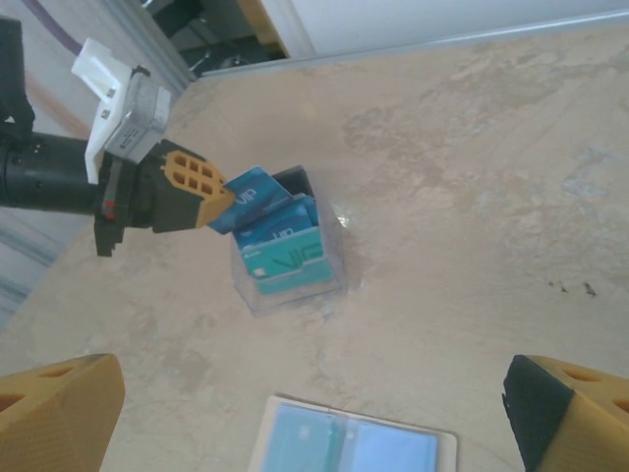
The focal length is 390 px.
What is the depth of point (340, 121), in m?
0.538
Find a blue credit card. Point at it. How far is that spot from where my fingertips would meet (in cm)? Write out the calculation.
Where the fingertips would meet: at (315, 373), depth ~ 9.4 cm
Blue credit card: at (291, 218), depth ~ 39.1 cm
Ahead = object depth - fingertip depth = 39.1 - 9.4 = 29.7 cm
Right of the fingertips ~ -2.2 cm
Down from the fingertips ~ -4.9 cm
Total distance = sqrt(ahead**2 + right**2 + down**2) = sqrt(29.7**2 + (-2.2)**2 + (-4.9)**2) = 30.2 cm
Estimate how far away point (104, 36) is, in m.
0.734
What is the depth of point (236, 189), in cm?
33.2
